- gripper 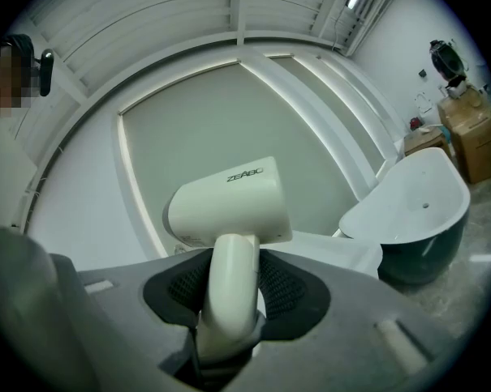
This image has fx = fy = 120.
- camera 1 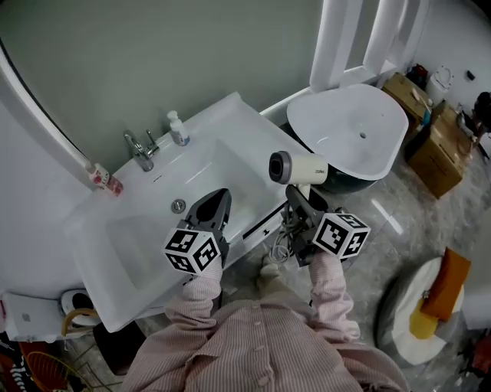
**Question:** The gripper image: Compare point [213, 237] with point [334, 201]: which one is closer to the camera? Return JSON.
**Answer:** {"answer": "point [213, 237]"}

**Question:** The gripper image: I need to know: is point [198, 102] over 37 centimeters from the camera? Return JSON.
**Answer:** {"answer": true}

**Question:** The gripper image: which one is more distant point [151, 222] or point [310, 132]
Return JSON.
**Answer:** {"answer": "point [310, 132]"}

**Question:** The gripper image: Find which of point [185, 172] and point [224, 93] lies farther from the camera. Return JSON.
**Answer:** {"answer": "point [224, 93]"}

